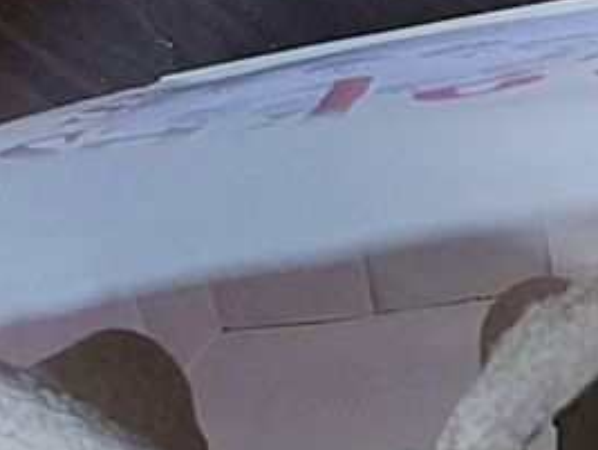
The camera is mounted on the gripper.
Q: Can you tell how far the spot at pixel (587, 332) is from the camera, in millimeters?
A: About 60 mm
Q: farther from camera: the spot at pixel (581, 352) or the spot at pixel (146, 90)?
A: The spot at pixel (146, 90)
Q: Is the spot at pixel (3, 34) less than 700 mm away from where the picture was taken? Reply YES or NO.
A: YES
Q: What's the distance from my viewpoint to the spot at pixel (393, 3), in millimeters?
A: About 327 mm
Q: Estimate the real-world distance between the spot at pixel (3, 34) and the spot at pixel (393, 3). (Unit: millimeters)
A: About 215 mm
